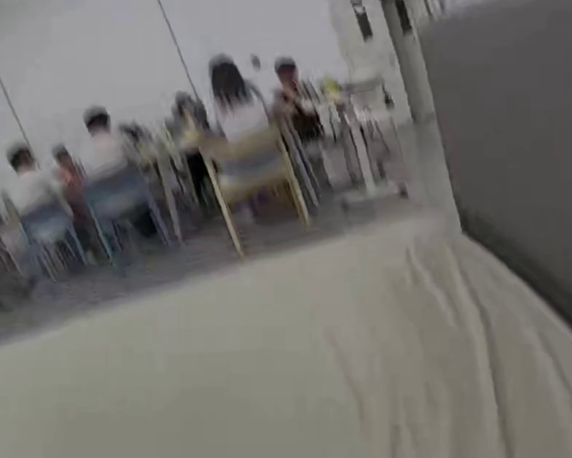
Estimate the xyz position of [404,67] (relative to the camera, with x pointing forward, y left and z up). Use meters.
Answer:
(5.988, -1.800, 2.486)

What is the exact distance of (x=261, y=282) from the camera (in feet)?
3.481

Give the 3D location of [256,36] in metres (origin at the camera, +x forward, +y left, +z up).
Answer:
(5.326, 0.314, 2.624)

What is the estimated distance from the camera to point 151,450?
22.79 inches

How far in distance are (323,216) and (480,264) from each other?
2214 mm

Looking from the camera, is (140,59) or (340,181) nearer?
(340,181)

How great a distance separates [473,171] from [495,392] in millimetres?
539

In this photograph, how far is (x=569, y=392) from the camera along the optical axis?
0.466m

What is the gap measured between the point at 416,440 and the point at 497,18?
0.654 m

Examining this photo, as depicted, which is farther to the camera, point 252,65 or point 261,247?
point 252,65

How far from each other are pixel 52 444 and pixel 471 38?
111.9 cm

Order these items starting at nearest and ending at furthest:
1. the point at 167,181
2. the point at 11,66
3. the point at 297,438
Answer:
the point at 297,438, the point at 167,181, the point at 11,66

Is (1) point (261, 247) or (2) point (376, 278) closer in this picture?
(2) point (376, 278)

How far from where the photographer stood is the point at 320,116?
14.753 feet

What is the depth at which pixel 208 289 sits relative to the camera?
1.118 m

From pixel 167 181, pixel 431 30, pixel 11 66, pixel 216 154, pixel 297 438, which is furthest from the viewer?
pixel 11 66

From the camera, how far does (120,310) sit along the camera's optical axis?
1.166 m

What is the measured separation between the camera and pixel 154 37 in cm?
519.2

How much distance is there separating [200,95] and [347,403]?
549.6 centimetres

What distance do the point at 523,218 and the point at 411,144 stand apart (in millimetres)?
4312

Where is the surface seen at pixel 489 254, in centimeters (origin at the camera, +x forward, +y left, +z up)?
(87.5, -45.7, -3.7)

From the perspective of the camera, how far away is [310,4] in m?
5.253

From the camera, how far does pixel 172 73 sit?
536.9 cm
